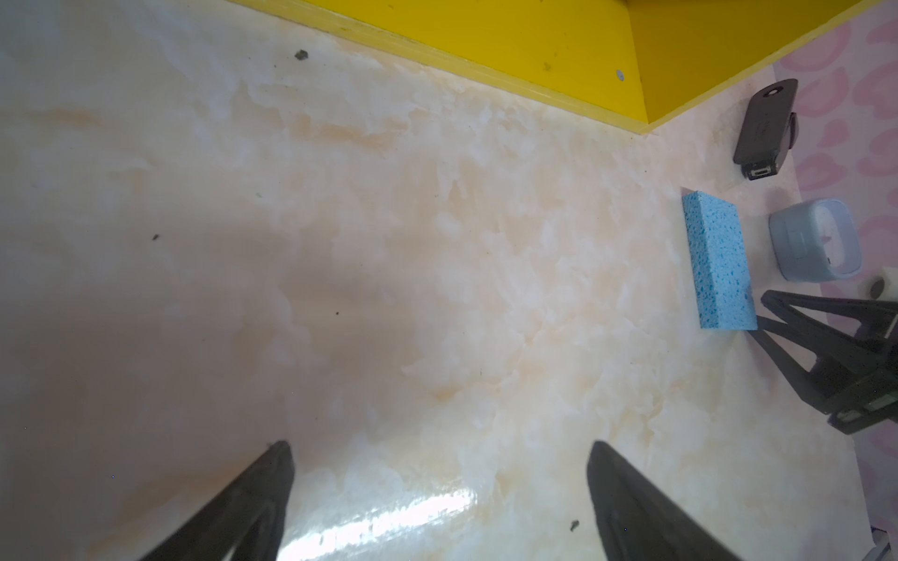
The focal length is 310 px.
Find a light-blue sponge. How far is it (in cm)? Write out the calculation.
Pixel: (721, 277)
Endpoints: (710, 195), (729, 329)
Apparent span = sqrt((729 - 710)**2 + (329 - 195)**2) = 135 px
Real span ~ 11.9 cm
Distance from the camera = focal length * real span / apparent span = 310 * 11.9 / 135 = 27.3 cm
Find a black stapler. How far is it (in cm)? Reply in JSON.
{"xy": [768, 135], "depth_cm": 36.3}
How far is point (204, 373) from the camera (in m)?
0.120
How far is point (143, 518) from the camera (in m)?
0.106
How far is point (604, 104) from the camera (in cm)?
24.5
